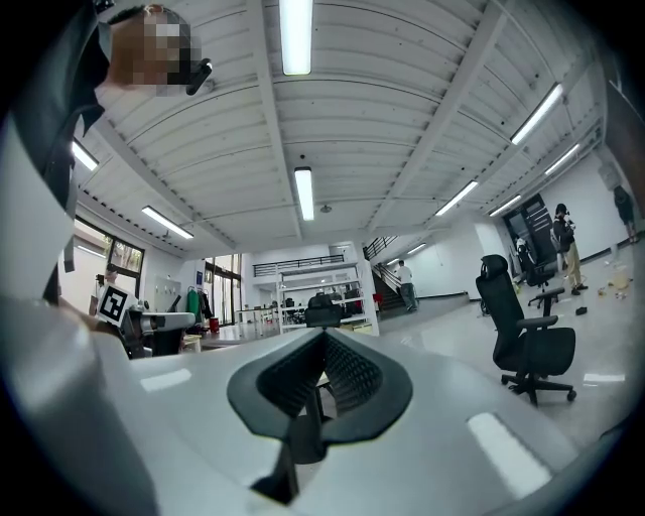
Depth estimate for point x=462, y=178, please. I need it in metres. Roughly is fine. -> 2.38 m
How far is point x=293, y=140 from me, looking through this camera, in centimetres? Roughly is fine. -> 156 cm
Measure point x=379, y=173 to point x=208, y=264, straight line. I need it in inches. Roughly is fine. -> 238 in
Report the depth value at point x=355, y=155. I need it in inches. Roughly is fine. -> 75 in
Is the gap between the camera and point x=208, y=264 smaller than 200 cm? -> no
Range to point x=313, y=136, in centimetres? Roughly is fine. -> 156 cm
